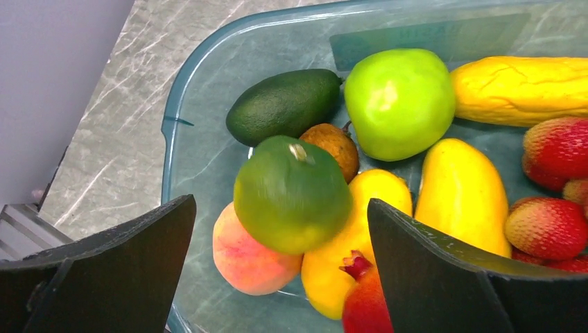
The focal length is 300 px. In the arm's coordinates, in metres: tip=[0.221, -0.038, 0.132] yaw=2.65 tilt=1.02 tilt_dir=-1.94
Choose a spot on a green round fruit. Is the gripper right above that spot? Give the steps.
Green round fruit: pixel (292, 199)
Going straight down, the gripper lands at: (287, 203)
Error right in the image ≈ 0.003 m
Error up in the image ≈ 0.003 m
Image right, in the arm's axes = (cos(yaw), sin(yaw)) = (cos(2.65), sin(2.65)) = (-0.882, 0.472)
Image up, in the arm's axes = (-sin(yaw), cos(yaw)) = (-0.472, -0.882)
Move = error right × image right + error up × image up = 0.003 × (-0.882, 0.472) + 0.003 × (-0.472, -0.882) = (-0.004, -0.001) m
Target = tip + move = (0.221, -0.038) + (-0.004, -0.001) = (0.217, -0.039) m
Distance to move = √((-0.004)² + (-0.001)²) = 0.004 m
Lined up (within 0.02 m)? 0.004 < 0.02, so yes
